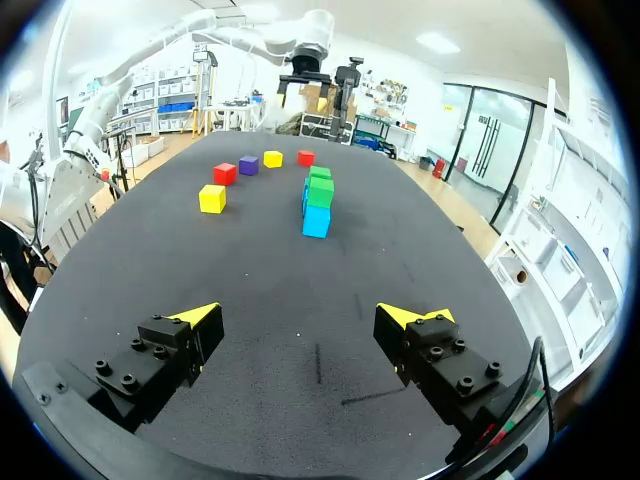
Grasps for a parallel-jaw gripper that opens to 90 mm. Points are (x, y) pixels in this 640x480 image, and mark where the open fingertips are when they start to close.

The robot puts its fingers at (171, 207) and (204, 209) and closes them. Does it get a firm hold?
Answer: No

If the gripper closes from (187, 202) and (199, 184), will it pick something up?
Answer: No

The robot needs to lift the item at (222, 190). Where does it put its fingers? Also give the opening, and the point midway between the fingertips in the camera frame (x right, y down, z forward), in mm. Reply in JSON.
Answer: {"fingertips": [[196, 202], [230, 205]], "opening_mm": 53, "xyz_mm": [-133, -41, 281]}

